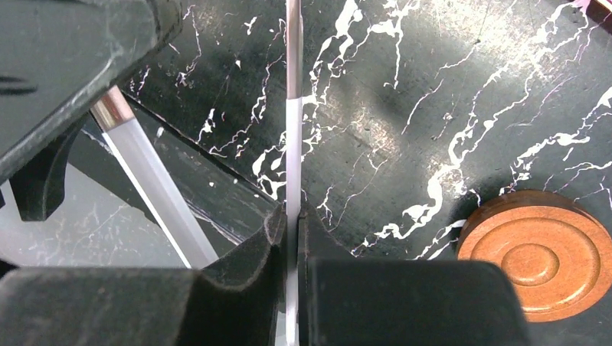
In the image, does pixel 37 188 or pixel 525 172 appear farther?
pixel 525 172

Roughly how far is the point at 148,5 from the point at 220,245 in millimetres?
331

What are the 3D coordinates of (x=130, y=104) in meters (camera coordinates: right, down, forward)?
(-0.185, -0.072, 0.352)

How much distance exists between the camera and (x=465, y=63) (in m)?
0.25

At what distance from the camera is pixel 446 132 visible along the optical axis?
0.895 ft

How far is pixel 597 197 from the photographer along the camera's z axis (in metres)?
0.26

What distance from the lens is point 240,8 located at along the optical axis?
0.28 m

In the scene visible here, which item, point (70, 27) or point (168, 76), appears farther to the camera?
point (168, 76)

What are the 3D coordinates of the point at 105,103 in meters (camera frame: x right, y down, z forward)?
(-0.066, -0.023, 0.109)

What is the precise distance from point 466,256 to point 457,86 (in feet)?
0.46

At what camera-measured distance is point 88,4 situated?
0.08 m

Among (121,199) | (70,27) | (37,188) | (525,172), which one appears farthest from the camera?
(121,199)

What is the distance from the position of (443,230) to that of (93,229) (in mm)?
431

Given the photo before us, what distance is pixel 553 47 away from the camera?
0.23 m

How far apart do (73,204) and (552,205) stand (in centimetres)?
52.2

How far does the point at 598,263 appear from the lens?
243 mm

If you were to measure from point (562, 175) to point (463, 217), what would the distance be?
8.2 centimetres

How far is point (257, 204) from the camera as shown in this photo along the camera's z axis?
13.95 inches

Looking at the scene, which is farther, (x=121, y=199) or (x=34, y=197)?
(x=121, y=199)

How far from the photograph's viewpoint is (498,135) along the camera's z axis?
0.26 meters

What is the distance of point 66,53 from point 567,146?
0.31 meters

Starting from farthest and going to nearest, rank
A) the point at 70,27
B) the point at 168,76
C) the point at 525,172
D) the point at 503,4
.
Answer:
the point at 168,76, the point at 525,172, the point at 503,4, the point at 70,27

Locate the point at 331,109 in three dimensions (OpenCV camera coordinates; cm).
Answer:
(2.2, -5.6, 29.3)
